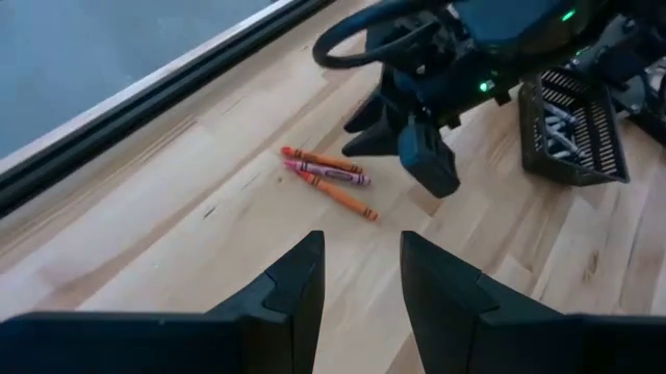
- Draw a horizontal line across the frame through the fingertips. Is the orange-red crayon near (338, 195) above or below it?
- above
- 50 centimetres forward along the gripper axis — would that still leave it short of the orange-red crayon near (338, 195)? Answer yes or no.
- no
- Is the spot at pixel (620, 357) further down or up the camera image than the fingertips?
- down
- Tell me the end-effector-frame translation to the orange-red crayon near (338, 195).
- 0.7 centimetres to the left; 6.7 centimetres down; 22.3 centimetres forward
